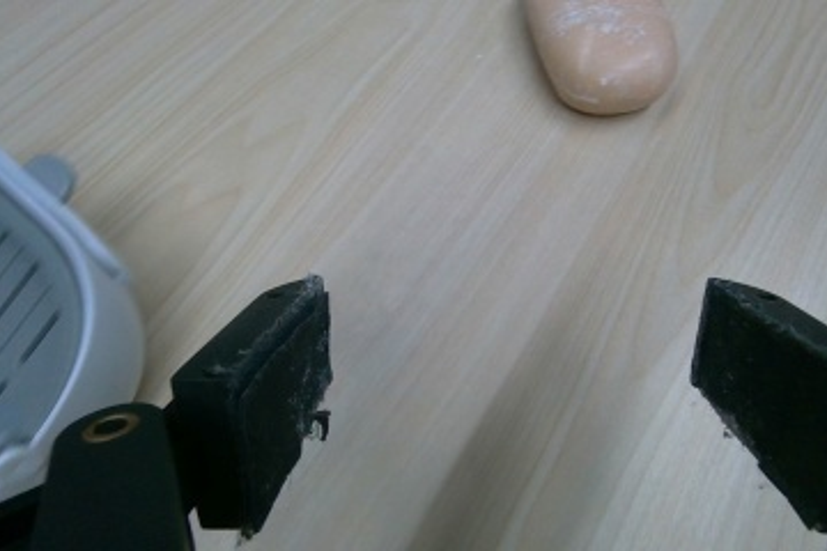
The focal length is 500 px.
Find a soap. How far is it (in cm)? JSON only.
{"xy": [603, 40], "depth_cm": 19.2}
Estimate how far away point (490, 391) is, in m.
0.162
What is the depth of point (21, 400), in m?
0.158
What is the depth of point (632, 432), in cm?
15.6
